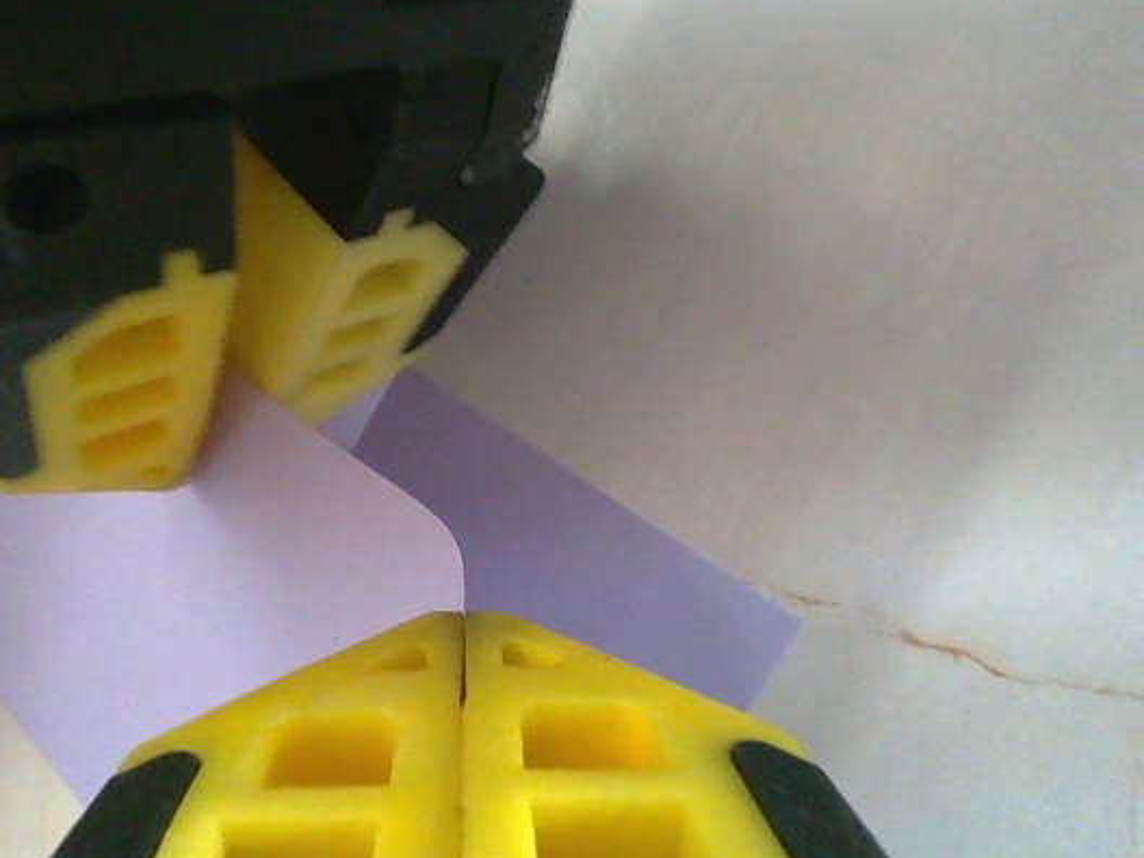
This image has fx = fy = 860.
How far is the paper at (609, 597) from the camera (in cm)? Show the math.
Actual span ≈ 7.8 cm
Edge pixels: (362, 438), (757, 693)
Span in the image = √((757 - 362)² + (693 - 438)²) = 470 px
Distance = focal length · actual span / span in the image = 860 · 7.8 / 470 = 14.3 cm
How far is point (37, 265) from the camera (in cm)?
6.7
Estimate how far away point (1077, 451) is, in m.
0.121
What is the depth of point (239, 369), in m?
0.116
